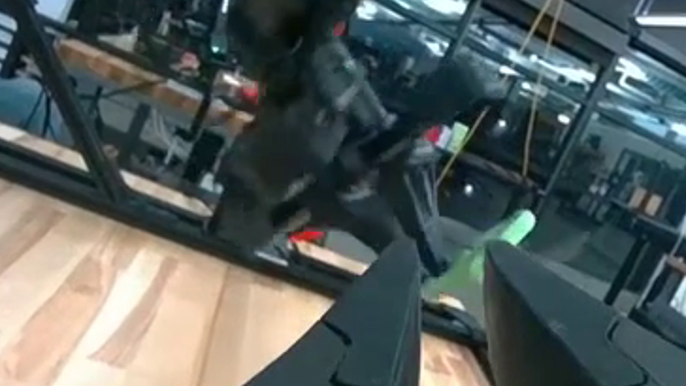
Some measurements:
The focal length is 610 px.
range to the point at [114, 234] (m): 0.723
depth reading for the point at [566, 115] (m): 4.519
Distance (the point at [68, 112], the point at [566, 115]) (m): 4.317
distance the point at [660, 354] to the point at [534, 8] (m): 4.727
